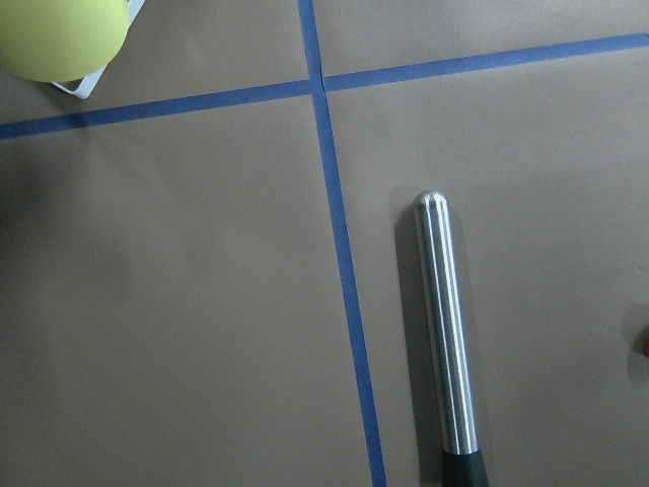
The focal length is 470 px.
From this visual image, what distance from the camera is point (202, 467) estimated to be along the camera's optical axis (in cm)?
32.3

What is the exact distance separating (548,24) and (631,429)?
29.3 cm

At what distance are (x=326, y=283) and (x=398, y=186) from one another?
0.271 ft

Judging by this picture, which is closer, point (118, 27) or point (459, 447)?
point (118, 27)

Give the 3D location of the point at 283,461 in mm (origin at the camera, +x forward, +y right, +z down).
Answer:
(326, -29, 149)

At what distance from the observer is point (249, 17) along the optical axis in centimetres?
31.1

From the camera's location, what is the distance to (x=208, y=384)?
1.052ft

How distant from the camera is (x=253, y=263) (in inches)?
12.55

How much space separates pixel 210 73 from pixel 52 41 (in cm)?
11.8

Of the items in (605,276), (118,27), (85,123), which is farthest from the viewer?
(605,276)

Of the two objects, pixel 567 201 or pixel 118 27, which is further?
pixel 567 201

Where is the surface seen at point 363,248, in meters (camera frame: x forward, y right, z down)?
(0.322, 0.026, 0.001)

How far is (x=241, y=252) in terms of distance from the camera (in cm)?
31.8

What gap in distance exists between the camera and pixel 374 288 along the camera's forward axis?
0.324m

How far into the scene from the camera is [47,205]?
309 mm

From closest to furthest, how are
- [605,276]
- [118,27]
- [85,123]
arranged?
[118,27] < [85,123] < [605,276]

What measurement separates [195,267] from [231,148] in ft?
0.273

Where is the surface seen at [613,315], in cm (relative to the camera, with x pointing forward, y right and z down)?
(33.4, 20.4, 4.9)

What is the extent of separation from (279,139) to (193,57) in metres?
0.077

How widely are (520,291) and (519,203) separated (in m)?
0.062

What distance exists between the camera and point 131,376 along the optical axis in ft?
1.042

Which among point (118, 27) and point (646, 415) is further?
point (646, 415)

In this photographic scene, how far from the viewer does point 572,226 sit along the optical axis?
1.081ft
